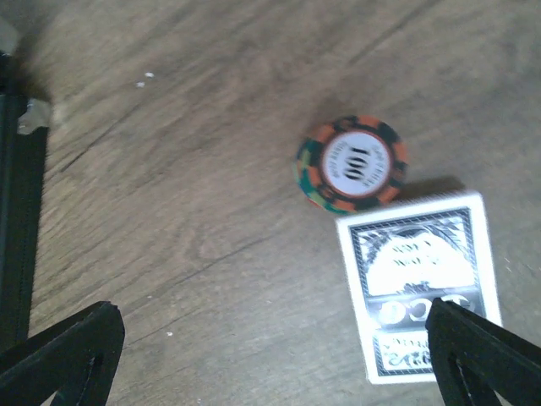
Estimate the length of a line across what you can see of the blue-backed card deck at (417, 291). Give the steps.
Physical size ≈ 6.5 cm
Edge pixels: (352, 305), (494, 277)
Size in pixels = √((494 − 352)² + (305 − 277)²) = 145 px
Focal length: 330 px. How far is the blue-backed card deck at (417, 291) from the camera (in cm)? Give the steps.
Distance = focal length × physical size / size in pixels = 330 × 6.5 / 145 = 14.8 cm
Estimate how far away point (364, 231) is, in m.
0.16
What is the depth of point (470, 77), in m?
0.15
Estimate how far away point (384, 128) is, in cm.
13.3
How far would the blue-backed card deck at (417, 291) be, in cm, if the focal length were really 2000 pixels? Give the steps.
Distance = focal length × physical size / size in pixels = 2000 × 6.5 / 145 = 89.7 cm
